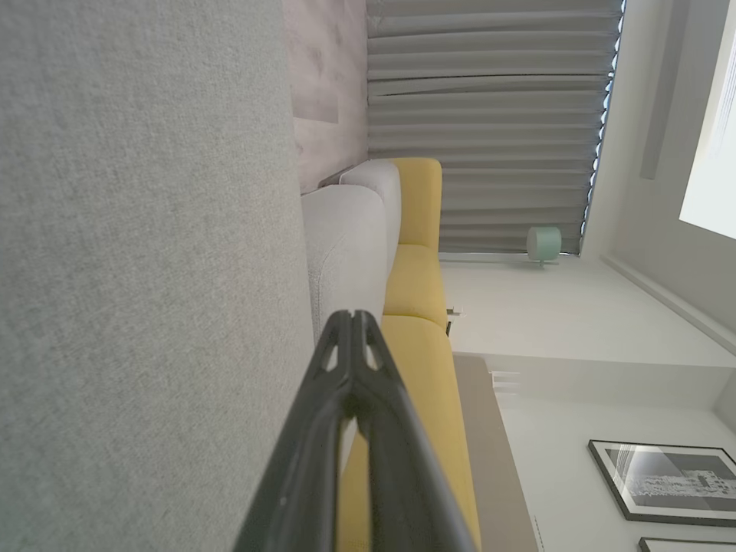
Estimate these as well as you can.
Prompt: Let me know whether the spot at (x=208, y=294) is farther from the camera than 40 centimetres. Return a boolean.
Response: False

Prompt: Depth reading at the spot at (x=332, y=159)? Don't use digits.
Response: Two hundred nine centimetres

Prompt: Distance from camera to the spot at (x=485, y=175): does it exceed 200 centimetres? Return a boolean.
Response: True

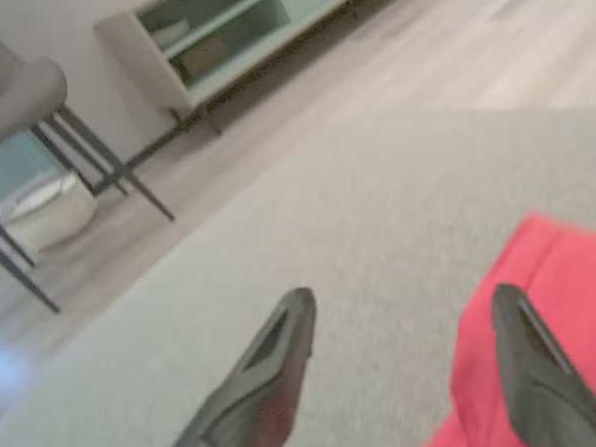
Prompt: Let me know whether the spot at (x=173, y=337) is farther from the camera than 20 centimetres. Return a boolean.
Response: True

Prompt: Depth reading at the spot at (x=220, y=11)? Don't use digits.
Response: Two hundred five centimetres

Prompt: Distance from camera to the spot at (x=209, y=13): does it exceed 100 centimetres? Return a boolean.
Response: True

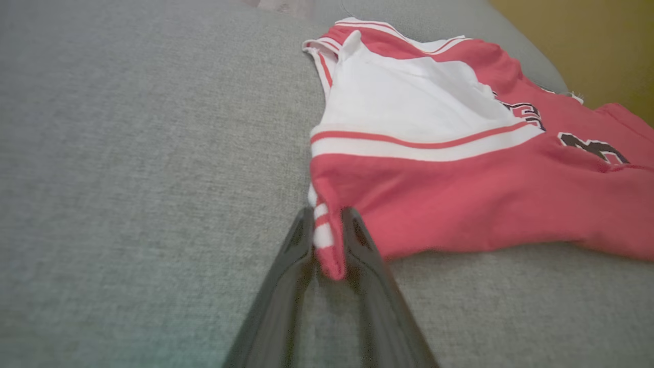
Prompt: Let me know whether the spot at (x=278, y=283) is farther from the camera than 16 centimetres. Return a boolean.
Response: False

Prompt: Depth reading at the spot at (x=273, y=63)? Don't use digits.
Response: Sixteen centimetres

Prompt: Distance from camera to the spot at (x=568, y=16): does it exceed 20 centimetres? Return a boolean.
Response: True

